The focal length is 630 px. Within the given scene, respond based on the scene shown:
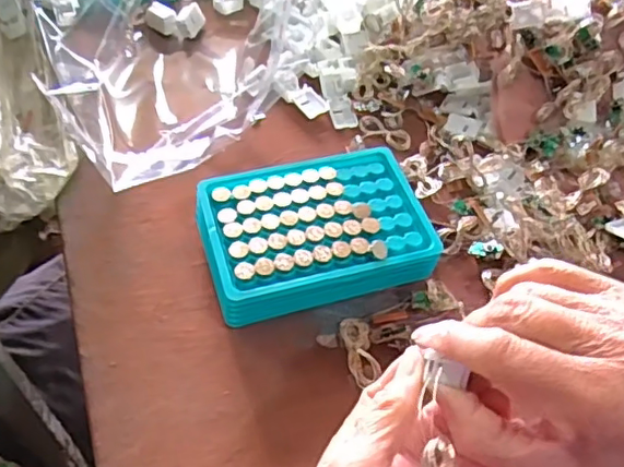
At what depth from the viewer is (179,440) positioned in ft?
1.088

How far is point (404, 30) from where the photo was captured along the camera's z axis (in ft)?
1.717

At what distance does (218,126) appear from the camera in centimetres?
47.9

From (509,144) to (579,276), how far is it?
0.219 meters

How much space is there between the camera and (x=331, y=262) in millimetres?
366

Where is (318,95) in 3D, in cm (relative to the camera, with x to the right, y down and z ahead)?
(0.5, -11.0, 50.4)

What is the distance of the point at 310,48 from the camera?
1.747 ft

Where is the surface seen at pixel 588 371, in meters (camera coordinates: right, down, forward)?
(0.095, 0.048, 0.217)

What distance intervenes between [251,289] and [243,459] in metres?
0.090

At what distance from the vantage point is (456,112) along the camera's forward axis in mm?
500

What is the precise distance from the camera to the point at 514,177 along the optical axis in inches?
17.57

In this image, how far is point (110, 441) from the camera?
1.080ft

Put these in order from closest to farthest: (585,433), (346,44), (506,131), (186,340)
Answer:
(585,433), (186,340), (506,131), (346,44)

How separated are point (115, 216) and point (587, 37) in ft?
1.214

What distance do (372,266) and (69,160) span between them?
0.233 m

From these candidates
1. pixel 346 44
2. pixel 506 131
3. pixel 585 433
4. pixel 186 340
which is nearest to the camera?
pixel 585 433

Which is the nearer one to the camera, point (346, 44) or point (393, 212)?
point (393, 212)

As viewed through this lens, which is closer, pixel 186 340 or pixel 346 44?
pixel 186 340

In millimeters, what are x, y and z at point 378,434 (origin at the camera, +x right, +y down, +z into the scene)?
(25, 75, 235)

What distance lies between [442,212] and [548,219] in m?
0.071

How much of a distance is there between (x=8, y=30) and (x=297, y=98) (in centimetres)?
26.2

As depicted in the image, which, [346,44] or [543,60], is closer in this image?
[543,60]

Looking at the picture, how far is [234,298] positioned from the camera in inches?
13.71
